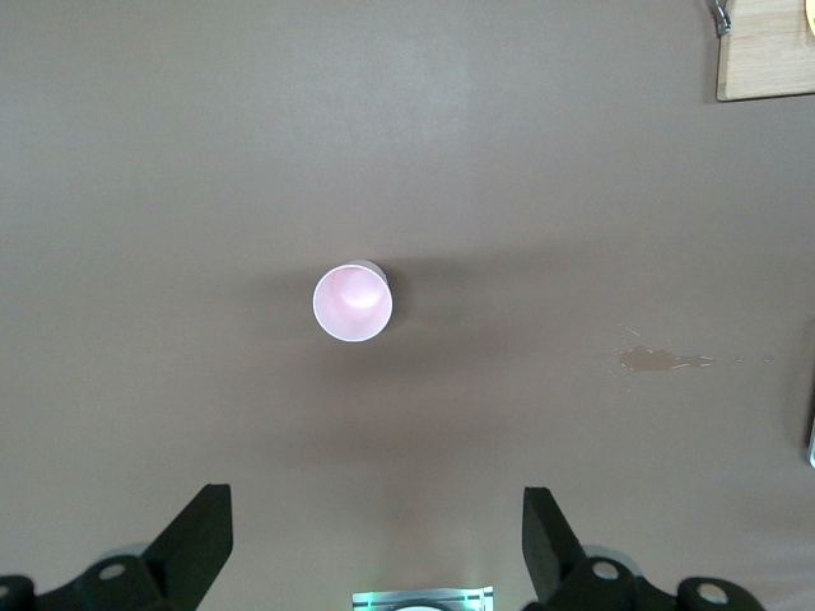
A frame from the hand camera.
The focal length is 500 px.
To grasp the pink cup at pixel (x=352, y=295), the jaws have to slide left.
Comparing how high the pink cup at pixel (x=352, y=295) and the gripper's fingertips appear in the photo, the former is higher.
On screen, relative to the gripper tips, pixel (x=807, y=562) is lower.
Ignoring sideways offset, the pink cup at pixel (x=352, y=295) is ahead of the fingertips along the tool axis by 0.390 meters.
